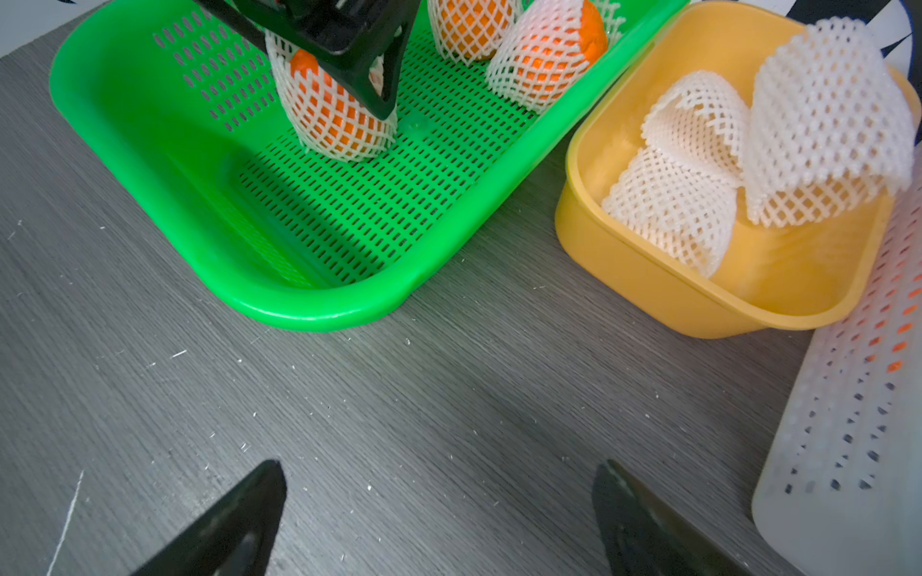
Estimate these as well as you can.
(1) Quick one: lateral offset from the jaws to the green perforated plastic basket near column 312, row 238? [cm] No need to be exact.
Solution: left 10
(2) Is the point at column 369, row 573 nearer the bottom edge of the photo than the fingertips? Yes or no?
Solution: Yes
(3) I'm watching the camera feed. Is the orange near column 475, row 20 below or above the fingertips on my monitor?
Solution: Above
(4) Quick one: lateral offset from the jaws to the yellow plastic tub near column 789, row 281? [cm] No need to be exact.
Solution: right 21
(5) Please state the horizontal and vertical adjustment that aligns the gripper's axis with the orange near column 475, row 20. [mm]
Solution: right 24, then up 157
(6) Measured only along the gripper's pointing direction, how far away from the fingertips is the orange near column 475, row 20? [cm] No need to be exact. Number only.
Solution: 28
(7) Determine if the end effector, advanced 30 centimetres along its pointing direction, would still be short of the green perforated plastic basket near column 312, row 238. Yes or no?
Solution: No
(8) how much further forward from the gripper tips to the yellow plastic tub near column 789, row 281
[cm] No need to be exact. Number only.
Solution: 12
